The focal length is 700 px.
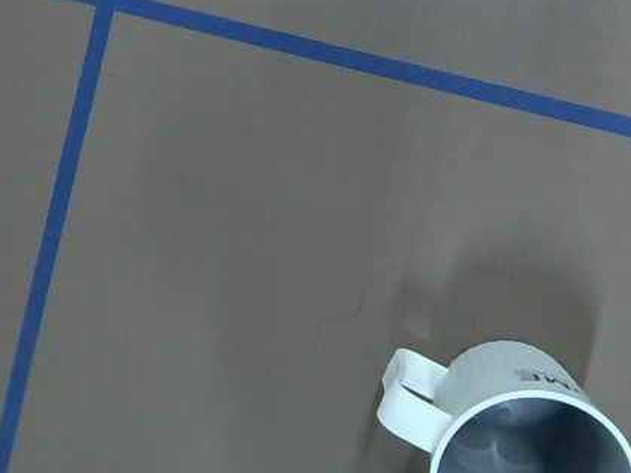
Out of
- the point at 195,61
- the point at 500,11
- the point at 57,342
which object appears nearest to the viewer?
the point at 500,11

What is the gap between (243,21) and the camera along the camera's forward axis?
36.7 centimetres

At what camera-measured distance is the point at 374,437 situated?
37.9cm

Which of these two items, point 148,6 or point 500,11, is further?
point 148,6

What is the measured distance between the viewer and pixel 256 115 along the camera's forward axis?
0.371 m

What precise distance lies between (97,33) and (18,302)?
15.3 centimetres

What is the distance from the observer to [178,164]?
0.380 meters

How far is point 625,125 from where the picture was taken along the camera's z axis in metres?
0.343

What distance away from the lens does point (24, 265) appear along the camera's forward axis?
398mm

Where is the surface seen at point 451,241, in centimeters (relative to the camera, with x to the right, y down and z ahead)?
(7.1, 0.3, 36.2)

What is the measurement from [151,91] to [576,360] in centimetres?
26.7

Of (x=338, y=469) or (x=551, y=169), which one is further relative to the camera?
(x=338, y=469)

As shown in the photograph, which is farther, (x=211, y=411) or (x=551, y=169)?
(x=211, y=411)

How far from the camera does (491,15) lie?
34.8 centimetres

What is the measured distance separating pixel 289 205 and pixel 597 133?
16.4 centimetres

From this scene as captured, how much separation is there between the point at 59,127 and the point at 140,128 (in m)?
0.045

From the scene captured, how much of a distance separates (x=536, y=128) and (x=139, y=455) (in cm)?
27.9

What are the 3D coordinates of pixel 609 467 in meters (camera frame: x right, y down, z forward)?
(0.126, 0.100, 0.294)

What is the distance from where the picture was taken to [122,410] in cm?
39.8

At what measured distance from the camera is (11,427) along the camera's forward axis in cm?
40.8

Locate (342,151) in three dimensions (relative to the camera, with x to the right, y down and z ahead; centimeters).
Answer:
(1.4, -4.5, 36.6)

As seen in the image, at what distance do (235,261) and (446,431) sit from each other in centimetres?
15.4

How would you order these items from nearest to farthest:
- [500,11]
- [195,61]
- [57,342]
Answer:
1. [500,11]
2. [195,61]
3. [57,342]
